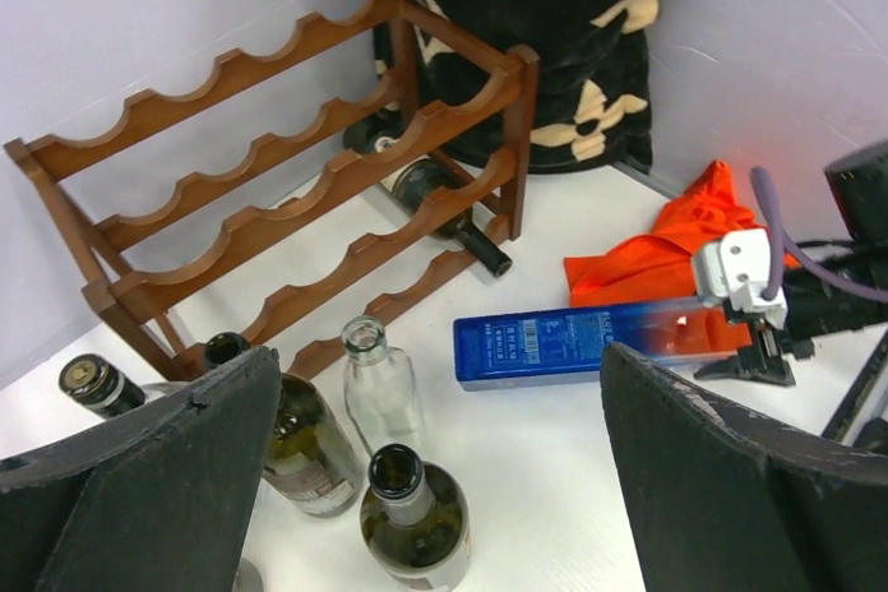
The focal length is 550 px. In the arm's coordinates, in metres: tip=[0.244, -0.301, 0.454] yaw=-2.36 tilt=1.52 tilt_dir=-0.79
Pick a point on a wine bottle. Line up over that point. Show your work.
Wine bottle: at (415, 516)
Where the gripper would land: (462, 554)
Offset right in the image ≈ -0.025 m
Offset up in the image ≈ 0.010 m
Image right, in the arm's axes = (cos(yaw), sin(yaw)) = (cos(-2.36), sin(-2.36)) = (-0.710, -0.704)
Image up, in the arm's axes = (-sin(yaw), cos(yaw)) = (0.704, -0.710)
Move = offset right × image right + offset up × image up = -0.025 × (-0.710, -0.704) + 0.010 × (0.704, -0.710) = (0.025, 0.011) m
Goal = tip + move = (0.244, -0.301) + (0.025, 0.011) = (0.269, -0.290) m
Length of the move = √(0.025² + 0.011²) = 0.027 m
Already lined up (within 0.02 m)? 0.027 ≥ 0.02, so no
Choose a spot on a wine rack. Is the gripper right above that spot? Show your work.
Wine rack: at (130, 299)
Where the gripper would land: (462, 554)
Offset right in the image ≈ -0.235 m
Offset up in the image ≈ 0.159 m
Image right, in the arm's axes = (cos(yaw), sin(yaw)) = (cos(-2.36), sin(-2.36)) = (-0.710, -0.704)
Image up, in the arm's axes = (-sin(yaw), cos(yaw)) = (0.704, -0.710)
Move = offset right × image right + offset up × image up = -0.235 × (-0.710, -0.704) + 0.159 × (0.704, -0.710) = (0.279, 0.053) m
Goal = tip + move = (0.244, -0.301) + (0.279, 0.053) = (0.523, -0.248) m
Length of the move = √(0.279² + 0.053²) = 0.284 m
Lined up (within 0.02 m)? 0.284 ≥ 0.02, so no
